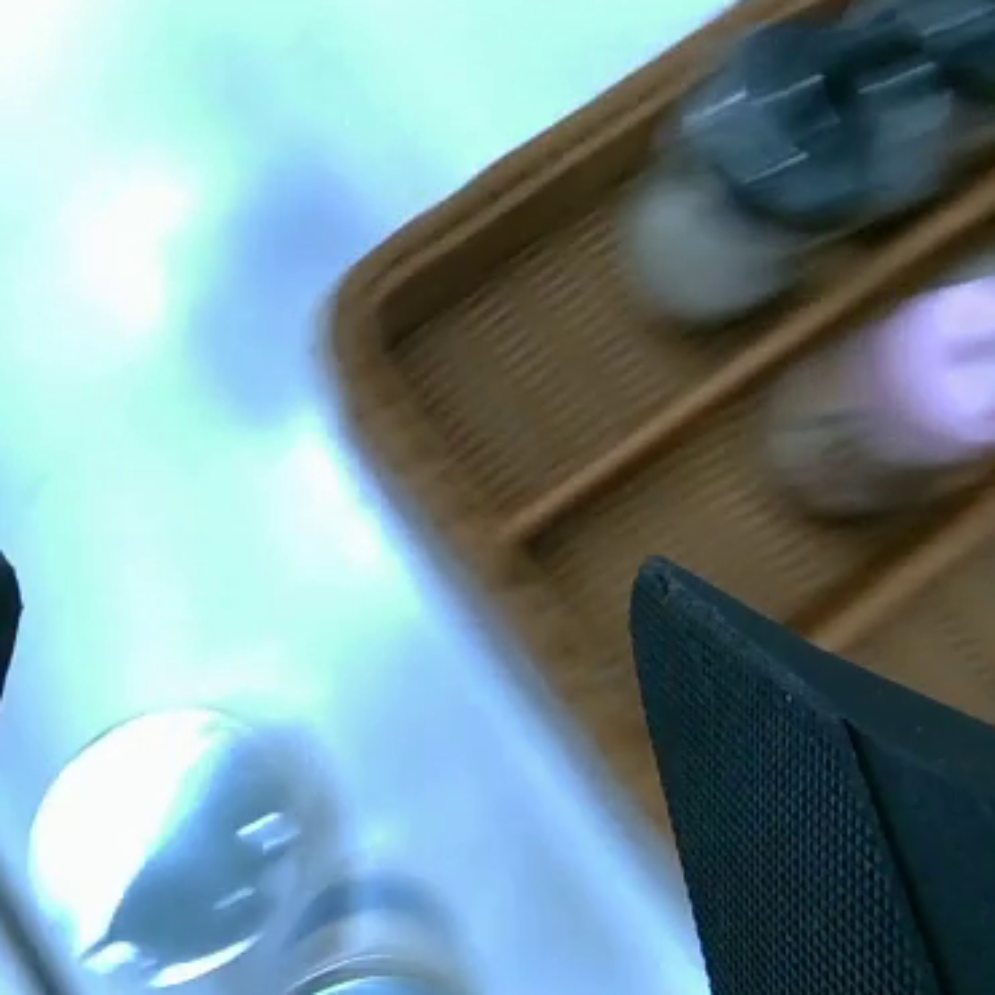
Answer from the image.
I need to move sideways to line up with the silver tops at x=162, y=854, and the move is 3.8 cm to the left.
